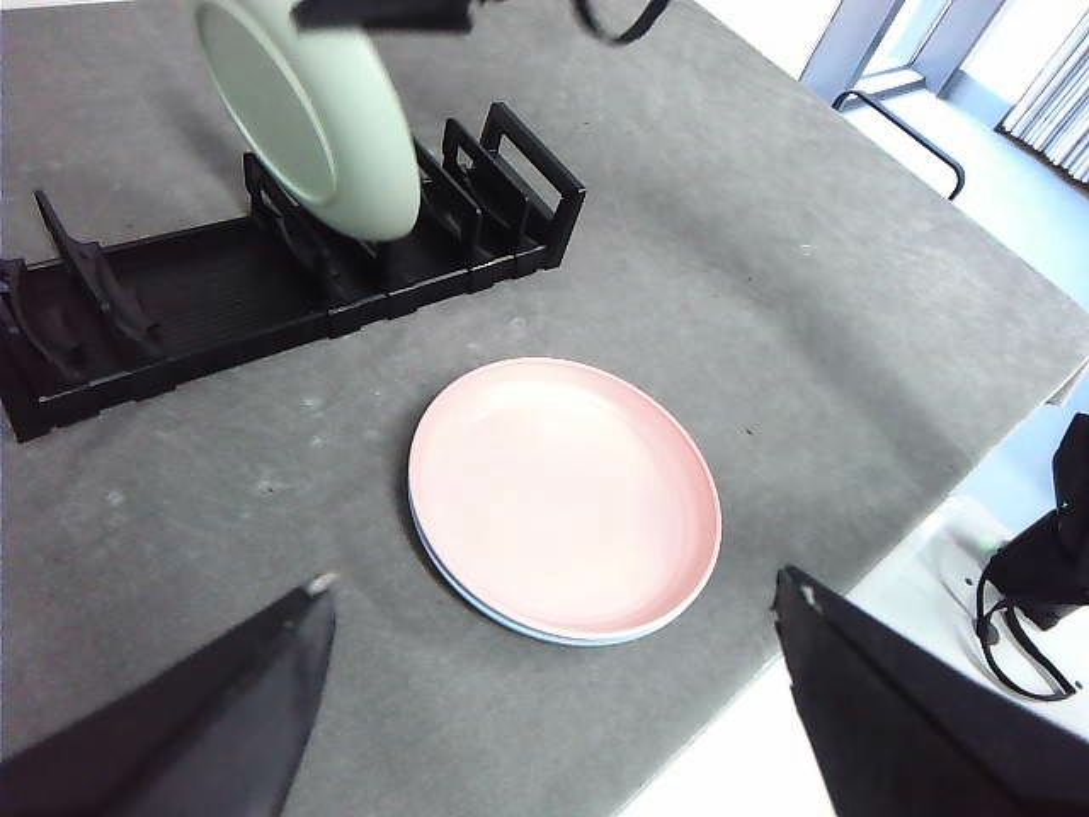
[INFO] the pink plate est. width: 20.3 centimetres
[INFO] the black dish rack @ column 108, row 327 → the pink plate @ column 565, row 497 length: 30.0 centimetres
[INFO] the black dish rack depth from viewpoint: 47.0 centimetres
